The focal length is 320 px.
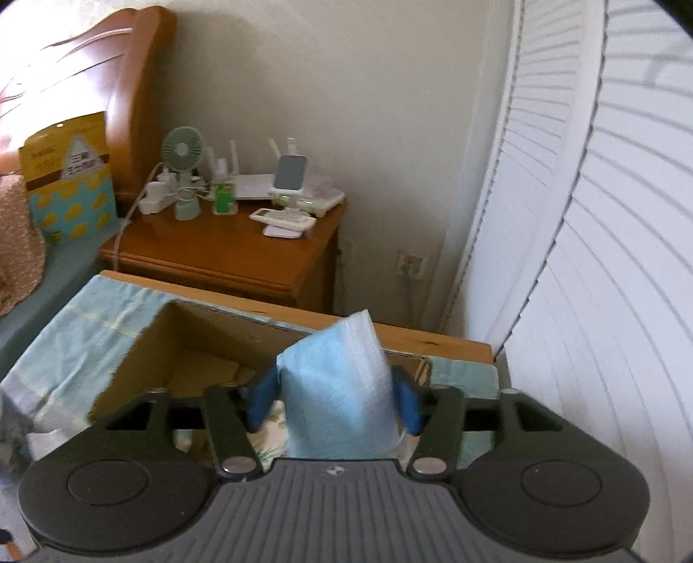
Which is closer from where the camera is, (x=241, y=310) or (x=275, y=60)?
(x=241, y=310)

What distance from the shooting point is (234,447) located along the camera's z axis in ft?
0.203

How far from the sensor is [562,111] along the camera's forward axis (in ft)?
0.927

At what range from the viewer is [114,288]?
1.229 feet

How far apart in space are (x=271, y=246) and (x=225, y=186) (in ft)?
0.640

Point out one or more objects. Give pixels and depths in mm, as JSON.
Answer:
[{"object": "open cardboard box", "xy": [143, 355], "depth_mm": 226}, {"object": "wooden nightstand", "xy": [234, 247], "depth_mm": 578}, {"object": "light blue soft pack", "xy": [338, 390], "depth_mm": 119}]

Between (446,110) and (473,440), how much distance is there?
68.5 centimetres

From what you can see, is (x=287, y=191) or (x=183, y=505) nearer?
(x=183, y=505)

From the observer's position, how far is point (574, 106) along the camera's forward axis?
0.205 m

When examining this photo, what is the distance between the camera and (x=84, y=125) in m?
0.498

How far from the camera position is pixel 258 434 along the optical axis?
216mm

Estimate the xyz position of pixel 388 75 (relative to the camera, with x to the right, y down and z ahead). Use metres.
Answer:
(0.120, -0.507, 0.606)

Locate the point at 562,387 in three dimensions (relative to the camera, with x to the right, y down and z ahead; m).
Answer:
(0.185, 0.074, 0.209)

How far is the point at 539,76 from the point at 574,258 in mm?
362

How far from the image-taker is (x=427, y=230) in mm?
818

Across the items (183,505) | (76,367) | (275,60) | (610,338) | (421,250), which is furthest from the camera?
(421,250)

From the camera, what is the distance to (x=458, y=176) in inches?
27.90

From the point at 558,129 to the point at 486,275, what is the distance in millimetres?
340
